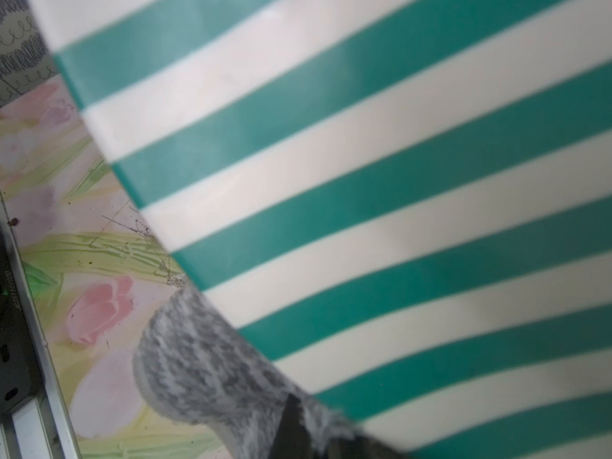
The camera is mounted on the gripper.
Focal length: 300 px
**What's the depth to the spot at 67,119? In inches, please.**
Approx. 15.1 in

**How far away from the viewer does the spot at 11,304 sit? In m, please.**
Approx. 0.298 m

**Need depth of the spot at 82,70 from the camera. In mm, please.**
Approx. 53 mm

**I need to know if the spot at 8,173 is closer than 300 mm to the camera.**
No

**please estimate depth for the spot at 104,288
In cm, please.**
Approx. 30.1 cm

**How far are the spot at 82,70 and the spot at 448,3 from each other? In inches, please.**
Approx. 2.4 in

